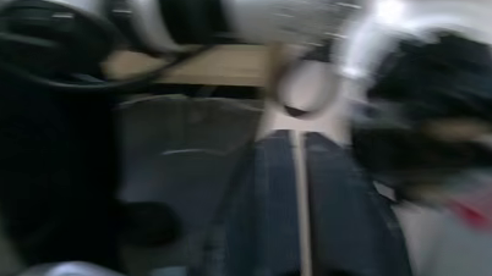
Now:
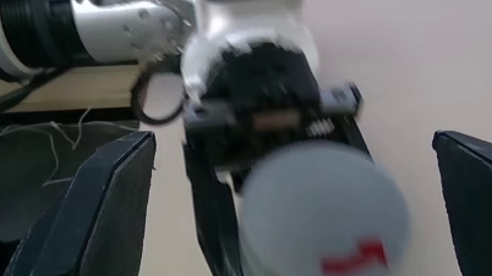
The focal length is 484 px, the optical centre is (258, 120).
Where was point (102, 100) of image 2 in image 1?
[224, 77]
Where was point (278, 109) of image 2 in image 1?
[462, 116]
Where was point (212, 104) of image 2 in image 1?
[384, 103]
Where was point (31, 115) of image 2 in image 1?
[158, 85]
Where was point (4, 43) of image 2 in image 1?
[154, 16]
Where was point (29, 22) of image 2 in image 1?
out of view
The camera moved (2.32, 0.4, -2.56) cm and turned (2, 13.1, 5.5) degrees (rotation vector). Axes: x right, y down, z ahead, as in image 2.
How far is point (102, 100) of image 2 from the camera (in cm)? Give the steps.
Match in image 1: (224, 77)
Lens distortion: small
With the camera's turn undone = (224, 77) rotated by (-2, -13.1, -5.5) degrees = (106, 102)
Shift in x = 106 - 102 = 4 px, too small to triangulate
Depth ~ 125.8 cm
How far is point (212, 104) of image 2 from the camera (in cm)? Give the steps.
Match in image 1: (384, 103)
Lens distortion: small
With the camera's turn undone = (384, 103) rotated by (-2, -13.1, -5.5) degrees = (269, 114)
Shift in x = 269 - 212 = 57 px
Pixels from centre = 269 - 258 = 11 px
Depth = (focal length * move right - pixels from centre * move ahead) / shift = (484 * 2.32 - 11 * (-2.56)) / 57 = (1122.88 - (-28.16)) / 57 = 1151.04 / 57 = 20.2 cm
